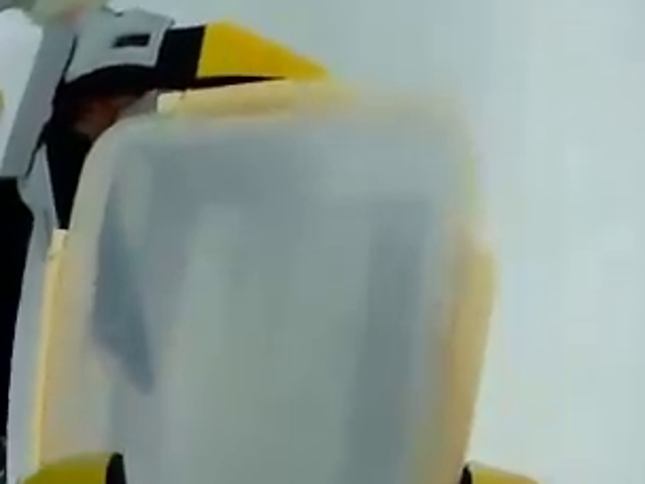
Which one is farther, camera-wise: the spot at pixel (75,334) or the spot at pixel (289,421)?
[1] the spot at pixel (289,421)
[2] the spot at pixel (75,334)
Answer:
1
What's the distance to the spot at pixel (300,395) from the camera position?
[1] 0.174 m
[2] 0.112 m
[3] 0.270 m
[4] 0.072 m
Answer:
1
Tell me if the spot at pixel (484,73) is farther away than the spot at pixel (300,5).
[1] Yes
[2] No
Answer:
2
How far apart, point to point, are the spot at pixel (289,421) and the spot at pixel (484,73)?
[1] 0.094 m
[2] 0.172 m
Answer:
2
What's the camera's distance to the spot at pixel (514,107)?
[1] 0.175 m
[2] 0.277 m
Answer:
1
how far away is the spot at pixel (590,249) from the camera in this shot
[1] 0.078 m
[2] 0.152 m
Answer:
2
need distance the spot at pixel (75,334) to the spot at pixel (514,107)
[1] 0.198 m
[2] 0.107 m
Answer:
1
